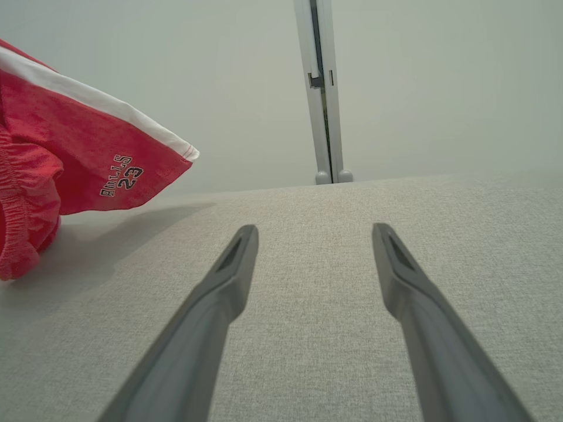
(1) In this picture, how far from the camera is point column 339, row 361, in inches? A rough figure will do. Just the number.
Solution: 8
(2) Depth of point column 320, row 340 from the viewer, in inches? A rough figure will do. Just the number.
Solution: 9
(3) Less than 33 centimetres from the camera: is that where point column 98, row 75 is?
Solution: No
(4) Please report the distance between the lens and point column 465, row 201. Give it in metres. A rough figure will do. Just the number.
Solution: 0.35
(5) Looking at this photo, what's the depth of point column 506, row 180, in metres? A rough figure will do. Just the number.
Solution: 0.39
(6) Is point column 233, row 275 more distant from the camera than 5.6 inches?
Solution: No
